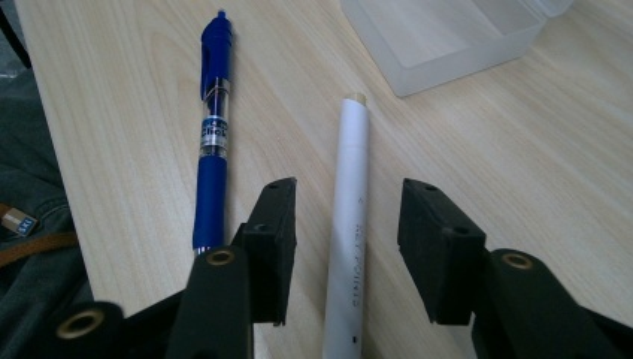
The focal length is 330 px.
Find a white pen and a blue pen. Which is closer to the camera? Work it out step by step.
White pen: at (344, 304), depth ≈ 10.8 cm
Blue pen: at (217, 33), depth ≈ 16.8 cm
Depths: 10.8 < 16.8
Closer: white pen
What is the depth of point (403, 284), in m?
0.119
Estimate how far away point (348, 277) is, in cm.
11.2
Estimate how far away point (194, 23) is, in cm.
18.8
